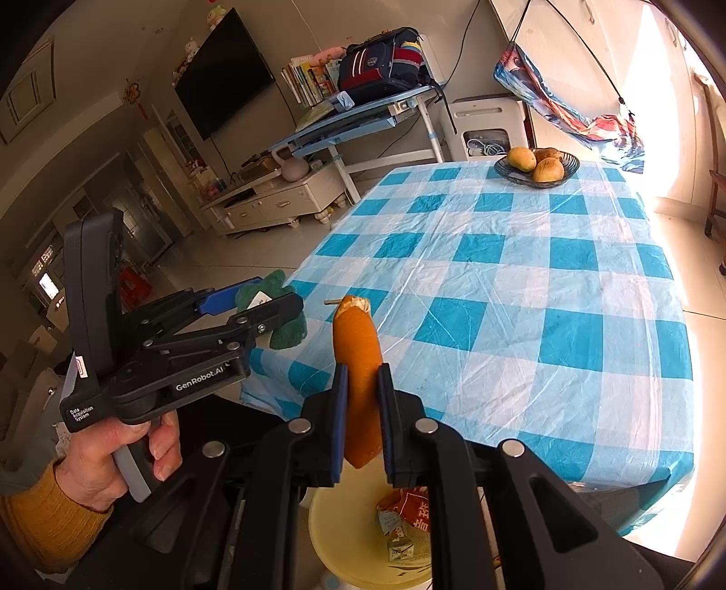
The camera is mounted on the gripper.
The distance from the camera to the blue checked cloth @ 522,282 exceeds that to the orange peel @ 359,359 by 113 millimeters.
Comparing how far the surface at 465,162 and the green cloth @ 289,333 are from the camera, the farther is the surface at 465,162.
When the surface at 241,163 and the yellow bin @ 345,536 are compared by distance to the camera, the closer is the yellow bin @ 345,536.
